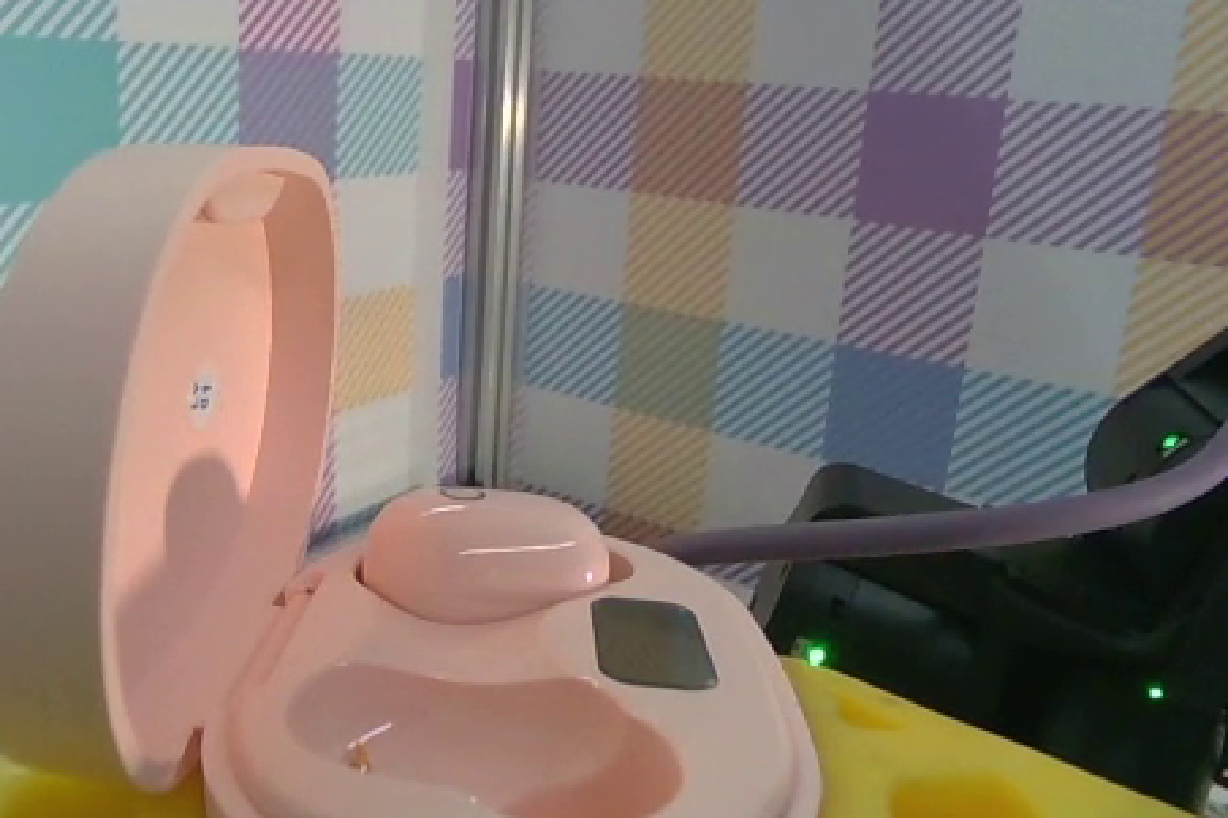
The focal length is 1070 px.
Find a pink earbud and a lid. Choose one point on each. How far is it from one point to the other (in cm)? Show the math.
Pink earbud: pixel (452, 553), depth ≈ 8.6 cm
Lid: pixel (180, 534), depth ≈ 8.3 cm
Offset in the image plane ≈ 2.1 cm
Depth offset = 8.6 − 8.3 = 0.3 cm
Total distance = √(offset in the image plane² + depth offset²) = √(2.1² + 0.3²) = 2.1 cm
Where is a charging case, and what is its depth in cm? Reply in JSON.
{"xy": [441, 797], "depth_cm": 5.7}
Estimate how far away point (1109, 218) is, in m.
0.648
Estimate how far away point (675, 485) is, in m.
0.858
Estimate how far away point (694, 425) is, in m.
0.840
